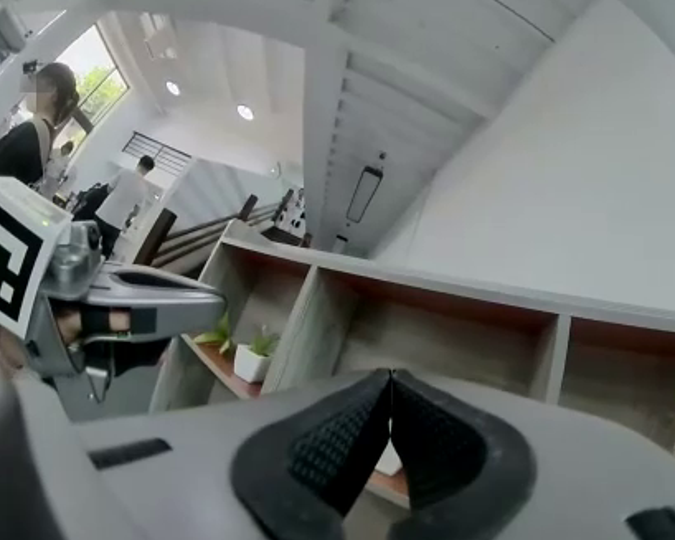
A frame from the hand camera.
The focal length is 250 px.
<question>What's the range from the camera to the spot at 283,111? I need it in meters. Round it. Number only.</question>
<answer>3.7</answer>
<question>How much extra depth does the spot at 259,94 have over the spot at 420,474? I need it in meters. Round it. Number only.</question>
<answer>3.4</answer>
<question>Which is nearer to us in this shot, the spot at 424,106 or the spot at 563,378?</question>
<answer>spot at 563,378</answer>
<question>At what distance from the camera does the spot at 284,365 appear? I need it in meters. Round it. Number only.</question>
<answer>0.3</answer>
<question>Estimate how far from the lens the spot at 444,179 is. I need it in meters. Round it. Number only.</question>
<answer>1.8</answer>
<question>How long would a straight line from the spot at 284,365 to the spot at 420,474 be? I need it in meters. Round it. Number only.</question>
<answer>0.3</answer>
